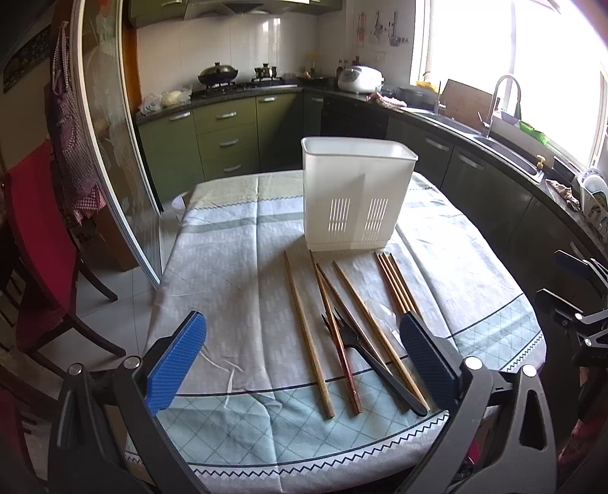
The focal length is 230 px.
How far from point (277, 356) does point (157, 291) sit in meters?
0.209

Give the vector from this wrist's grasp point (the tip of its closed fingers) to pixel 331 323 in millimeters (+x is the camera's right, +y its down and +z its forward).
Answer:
(35, 55, 139)

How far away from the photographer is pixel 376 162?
0.839ft

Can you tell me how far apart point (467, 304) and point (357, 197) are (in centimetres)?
23.8

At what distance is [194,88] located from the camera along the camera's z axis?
5.101ft

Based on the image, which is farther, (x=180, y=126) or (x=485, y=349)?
(x=180, y=126)

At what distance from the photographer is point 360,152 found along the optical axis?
0.305 m

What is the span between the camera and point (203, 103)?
1294 millimetres

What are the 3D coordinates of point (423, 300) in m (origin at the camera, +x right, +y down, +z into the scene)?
(0.175, 0.073, 0.298)

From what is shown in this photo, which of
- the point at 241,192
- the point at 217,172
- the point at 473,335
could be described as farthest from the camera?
the point at 217,172

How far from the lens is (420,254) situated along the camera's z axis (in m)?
0.360

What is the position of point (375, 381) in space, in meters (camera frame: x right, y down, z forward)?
(0.081, 0.147, 0.222)

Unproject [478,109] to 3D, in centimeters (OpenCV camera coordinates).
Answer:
(107.0, -84.7, 91.8)

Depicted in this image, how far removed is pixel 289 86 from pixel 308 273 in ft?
5.882

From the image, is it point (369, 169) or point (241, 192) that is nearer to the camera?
point (369, 169)

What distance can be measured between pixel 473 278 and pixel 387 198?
0.714ft

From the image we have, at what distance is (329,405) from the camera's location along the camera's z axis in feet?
0.659

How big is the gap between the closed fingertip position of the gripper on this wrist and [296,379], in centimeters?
14.3

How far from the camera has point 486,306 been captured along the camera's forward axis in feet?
0.923

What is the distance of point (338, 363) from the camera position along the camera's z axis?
0.785 ft

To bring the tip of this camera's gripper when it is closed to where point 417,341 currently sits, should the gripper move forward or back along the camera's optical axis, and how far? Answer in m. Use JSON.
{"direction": "back", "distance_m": 0.046}

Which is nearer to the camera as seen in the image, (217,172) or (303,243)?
(303,243)

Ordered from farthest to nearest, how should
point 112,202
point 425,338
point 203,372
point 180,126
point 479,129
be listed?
point 180,126 > point 479,129 > point 112,202 > point 203,372 > point 425,338

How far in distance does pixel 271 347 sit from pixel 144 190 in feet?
5.000

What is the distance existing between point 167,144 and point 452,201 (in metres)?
1.797

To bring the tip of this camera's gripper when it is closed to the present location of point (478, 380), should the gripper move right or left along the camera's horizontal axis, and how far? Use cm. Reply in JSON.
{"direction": "right", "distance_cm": 5.9}

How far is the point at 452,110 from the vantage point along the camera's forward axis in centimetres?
106.9
